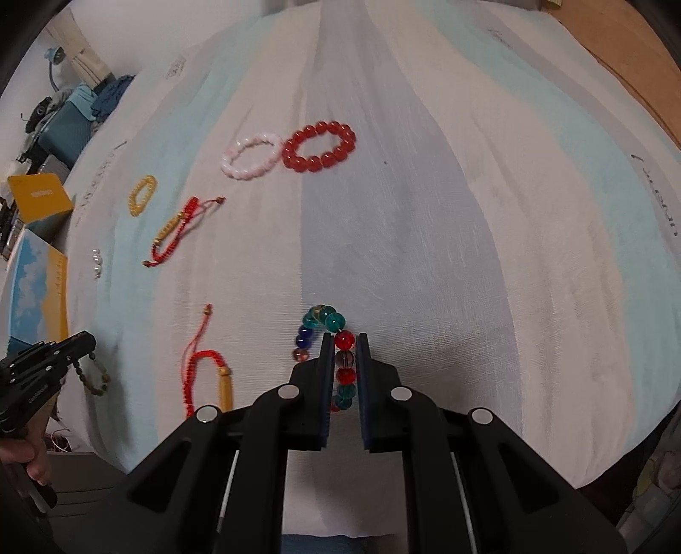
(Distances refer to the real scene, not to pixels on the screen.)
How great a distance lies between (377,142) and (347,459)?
264 mm

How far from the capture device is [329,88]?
0.947 ft

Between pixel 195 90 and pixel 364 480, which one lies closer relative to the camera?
pixel 364 480

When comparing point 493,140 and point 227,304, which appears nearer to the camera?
point 227,304

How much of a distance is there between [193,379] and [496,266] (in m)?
0.244

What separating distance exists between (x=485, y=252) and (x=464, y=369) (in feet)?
0.281

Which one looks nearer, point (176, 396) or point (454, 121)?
point (176, 396)

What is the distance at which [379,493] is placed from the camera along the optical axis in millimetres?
128

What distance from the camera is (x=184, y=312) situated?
190 mm

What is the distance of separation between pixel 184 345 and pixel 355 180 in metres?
0.199

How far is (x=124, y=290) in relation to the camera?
211 mm

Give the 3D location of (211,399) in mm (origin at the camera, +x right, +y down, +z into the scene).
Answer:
(-101, 90, 161)

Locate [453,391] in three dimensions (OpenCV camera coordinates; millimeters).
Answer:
(67, 72, 145)

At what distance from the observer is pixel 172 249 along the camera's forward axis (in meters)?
0.213

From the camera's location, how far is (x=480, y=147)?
21.1cm

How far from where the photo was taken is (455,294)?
16.8 centimetres

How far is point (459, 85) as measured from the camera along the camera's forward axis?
0.262m
